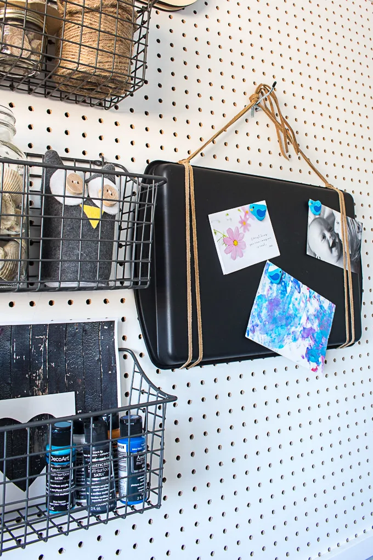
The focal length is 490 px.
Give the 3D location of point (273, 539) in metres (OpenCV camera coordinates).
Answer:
(0.18, 0.54, 1.01)

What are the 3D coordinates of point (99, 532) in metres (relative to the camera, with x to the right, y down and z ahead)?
(-0.14, 0.40, 0.77)

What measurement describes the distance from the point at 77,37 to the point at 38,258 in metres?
0.30

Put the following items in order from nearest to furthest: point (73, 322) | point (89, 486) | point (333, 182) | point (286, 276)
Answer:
point (89, 486) < point (73, 322) < point (286, 276) < point (333, 182)

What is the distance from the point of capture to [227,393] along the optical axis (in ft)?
3.09

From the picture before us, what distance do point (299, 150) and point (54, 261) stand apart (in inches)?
26.5

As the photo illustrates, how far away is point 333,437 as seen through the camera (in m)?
1.14

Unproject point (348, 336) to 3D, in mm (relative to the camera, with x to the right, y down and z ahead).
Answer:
(356, 125, 1073)

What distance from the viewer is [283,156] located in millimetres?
1075

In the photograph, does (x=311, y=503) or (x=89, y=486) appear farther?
(x=311, y=503)

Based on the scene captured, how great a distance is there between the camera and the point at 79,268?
61cm

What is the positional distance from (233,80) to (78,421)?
73 centimetres

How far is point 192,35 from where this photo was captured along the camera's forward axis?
933mm

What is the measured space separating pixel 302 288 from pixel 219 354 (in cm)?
26

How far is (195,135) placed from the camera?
0.93 m

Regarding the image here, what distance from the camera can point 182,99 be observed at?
3.01 feet

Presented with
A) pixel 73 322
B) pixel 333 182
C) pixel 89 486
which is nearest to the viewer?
pixel 89 486

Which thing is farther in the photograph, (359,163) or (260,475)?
(359,163)

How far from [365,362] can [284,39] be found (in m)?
0.79

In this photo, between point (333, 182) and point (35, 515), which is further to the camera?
point (333, 182)

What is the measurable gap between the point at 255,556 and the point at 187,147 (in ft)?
2.67

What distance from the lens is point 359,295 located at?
111cm

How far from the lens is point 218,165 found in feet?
3.16
